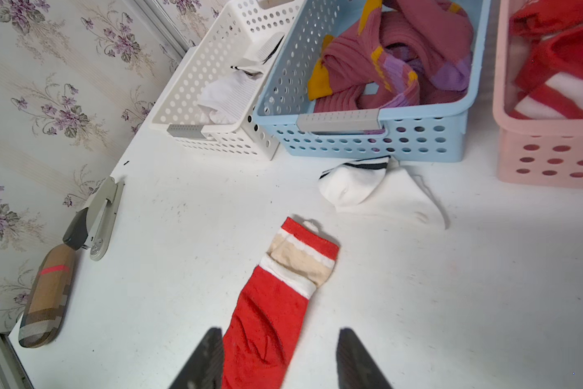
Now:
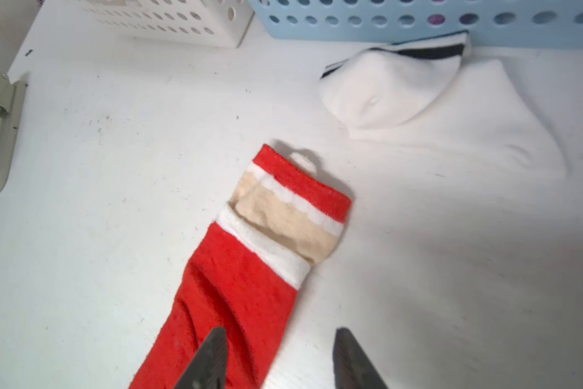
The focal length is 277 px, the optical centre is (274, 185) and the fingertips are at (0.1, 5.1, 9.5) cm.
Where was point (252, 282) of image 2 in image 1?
[282, 300]
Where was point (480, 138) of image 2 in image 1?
[401, 209]
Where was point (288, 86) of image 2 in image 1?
[301, 183]
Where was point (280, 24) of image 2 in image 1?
[296, 149]
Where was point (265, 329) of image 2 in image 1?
[290, 329]
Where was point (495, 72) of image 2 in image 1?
[404, 175]
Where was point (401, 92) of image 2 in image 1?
[357, 187]
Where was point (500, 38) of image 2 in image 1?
[408, 157]
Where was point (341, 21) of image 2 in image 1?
[328, 149]
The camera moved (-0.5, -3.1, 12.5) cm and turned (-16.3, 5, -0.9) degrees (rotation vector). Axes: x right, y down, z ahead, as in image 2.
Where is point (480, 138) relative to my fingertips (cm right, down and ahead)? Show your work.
Match in image 1: (401, 209)
Lens distortion: small
Without the rotation = (401, 209) rotated by (16.3, -5, 0.9) degrees = (375, 132)
Shift in x = 375 − 480 = -105 px
Pixels from centre = 375 − 274 = 101 px
Depth = (focal length × move right − pixels from centre × move ahead) ÷ shift = (277 × (-0.5) − 101 × 12.5) ÷ (-105) = (-138.5 − 1262.5) ÷ (-105) = -1401 ÷ (-105) = 13.3 cm
Right of the camera ≈ 9.9 cm
Down from the camera ≈ -2.1 cm
From the fingertips = (right, down, depth) − fingertips = (9.9, -2.1, 13.3) − (0.1, 5.1, 9.5) = (9.8, -7.2, 3.8) cm
Is that point where the fingertips would close? no
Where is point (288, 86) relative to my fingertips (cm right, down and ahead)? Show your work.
Match in image 1: (301, 183)
Lens distortion: small, but non-square pixels can throw off triangulation
Estimated depth ≈ 20.5 cm
Right of the camera ≈ 1.0 cm
Down from the camera ≈ -6.8 cm
From the fingertips = (right, down, depth) − fingertips = (1.0, -6.8, 20.5) − (0.1, 5.1, 9.5) = (0.9, -11.9, 11.0) cm
Is that point where the fingertips would close? no
